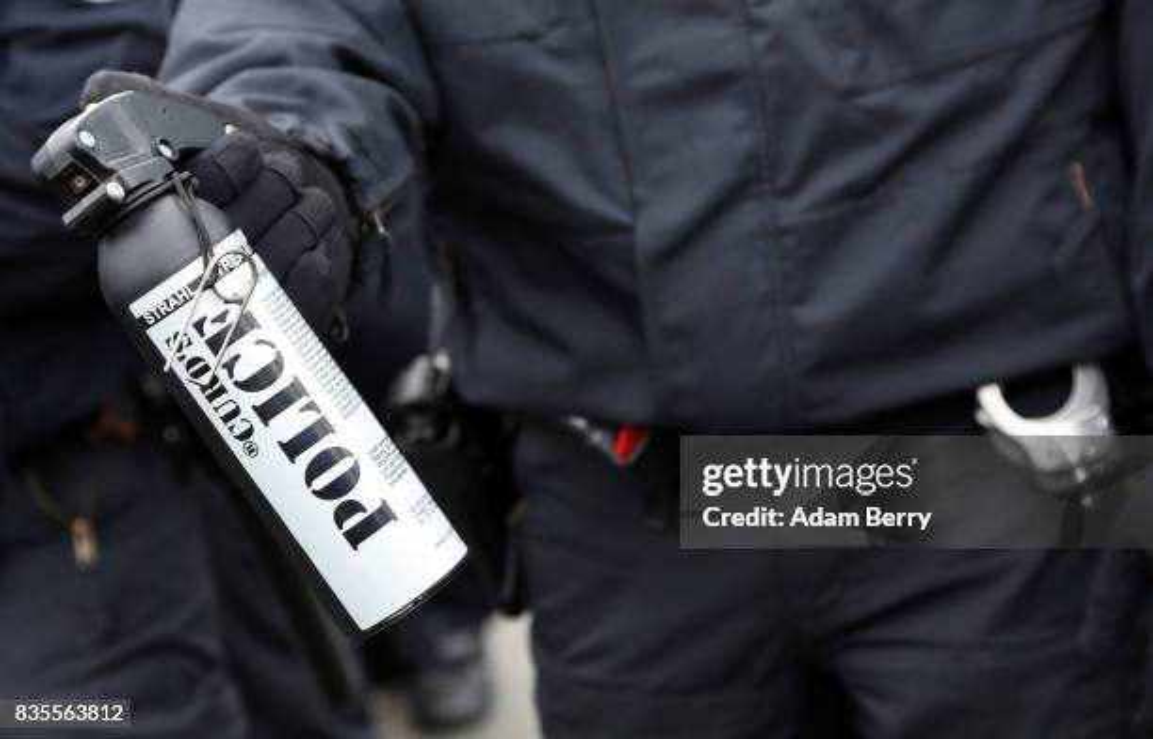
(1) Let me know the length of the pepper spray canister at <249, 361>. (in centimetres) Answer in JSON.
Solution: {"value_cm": 25.3}
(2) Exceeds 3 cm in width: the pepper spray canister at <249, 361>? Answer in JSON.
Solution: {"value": true}
